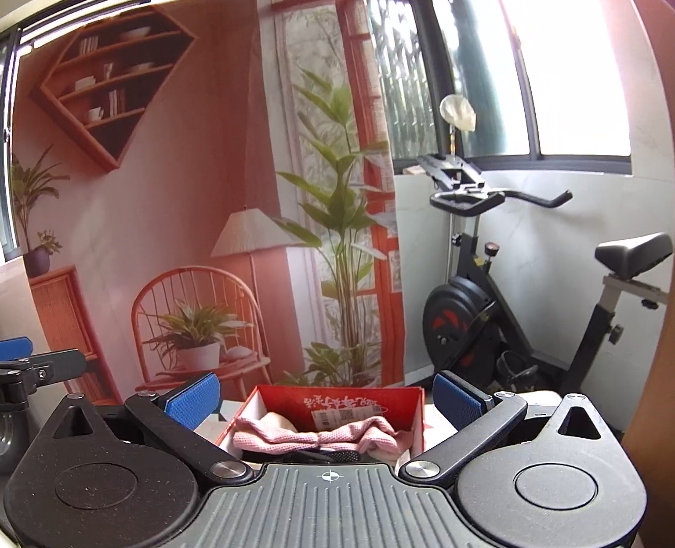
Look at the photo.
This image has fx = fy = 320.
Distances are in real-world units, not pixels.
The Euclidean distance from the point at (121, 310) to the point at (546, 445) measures 1.04m.
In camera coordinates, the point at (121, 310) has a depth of 0.83m.
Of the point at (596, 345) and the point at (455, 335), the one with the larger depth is the point at (455, 335).
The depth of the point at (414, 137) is 1.71m.
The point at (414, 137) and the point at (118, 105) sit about 1.49m from each other.
